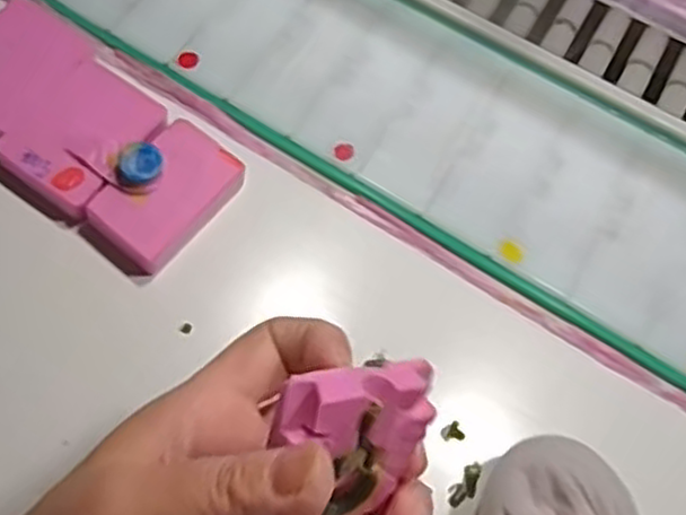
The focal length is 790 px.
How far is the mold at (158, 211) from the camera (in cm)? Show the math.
Opposite edges: (113, 247), (217, 143)
Physical size ≈ 7.0 cm
Size in pixels = sqrt((217 - 113)^2 + (247 - 143)^2) = 147 px
Depth = focal length * physical size / size in pixels = 790 * 7.0 / 147 = 37.6 cm
